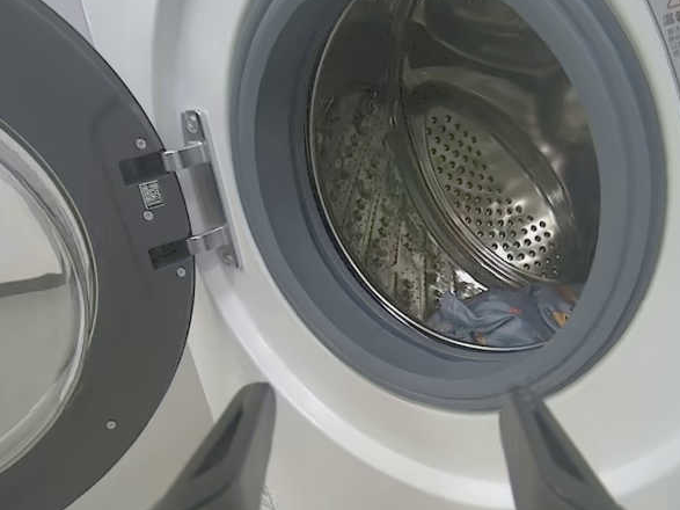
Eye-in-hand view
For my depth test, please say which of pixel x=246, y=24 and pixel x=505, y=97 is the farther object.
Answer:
Pixel x=505, y=97
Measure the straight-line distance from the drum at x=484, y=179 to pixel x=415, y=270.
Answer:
About 13.8 cm
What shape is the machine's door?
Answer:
Round
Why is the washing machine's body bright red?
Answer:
The washing machine's body is white, not red.
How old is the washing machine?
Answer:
The photo can't show how old the washing machine is.
